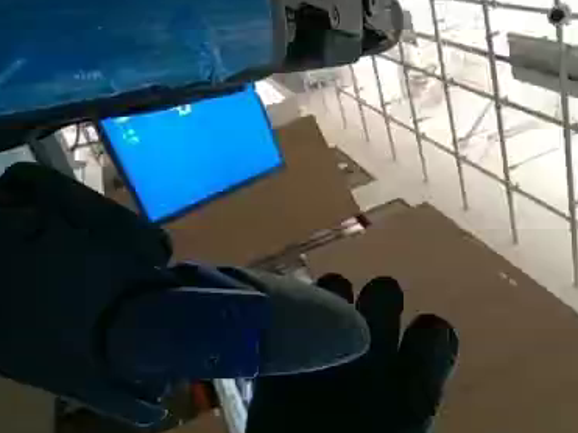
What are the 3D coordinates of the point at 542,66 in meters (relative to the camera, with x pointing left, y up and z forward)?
(-1.405, 0.833, 3.340)

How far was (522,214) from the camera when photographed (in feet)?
12.739

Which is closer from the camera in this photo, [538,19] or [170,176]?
[170,176]

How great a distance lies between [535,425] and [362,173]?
9.271ft

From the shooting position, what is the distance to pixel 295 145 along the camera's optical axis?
4279 millimetres

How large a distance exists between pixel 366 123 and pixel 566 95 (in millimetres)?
2354

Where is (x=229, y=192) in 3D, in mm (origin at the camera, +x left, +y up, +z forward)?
(137, 57, 1416)

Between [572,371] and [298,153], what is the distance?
230.8cm

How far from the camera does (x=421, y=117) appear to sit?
484.6 cm

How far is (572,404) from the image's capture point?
241.0cm

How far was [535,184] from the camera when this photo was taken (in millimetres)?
3830

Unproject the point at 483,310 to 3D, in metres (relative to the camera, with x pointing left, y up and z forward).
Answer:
(-0.935, -0.450, 2.969)

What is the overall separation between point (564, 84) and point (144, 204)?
8.812 ft

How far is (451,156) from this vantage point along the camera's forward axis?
15.110 feet

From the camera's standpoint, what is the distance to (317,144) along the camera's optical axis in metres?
4.354

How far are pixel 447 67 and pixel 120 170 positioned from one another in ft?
11.520

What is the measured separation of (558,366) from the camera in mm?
2576

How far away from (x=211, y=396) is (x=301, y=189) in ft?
5.321

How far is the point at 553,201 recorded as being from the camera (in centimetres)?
368.8
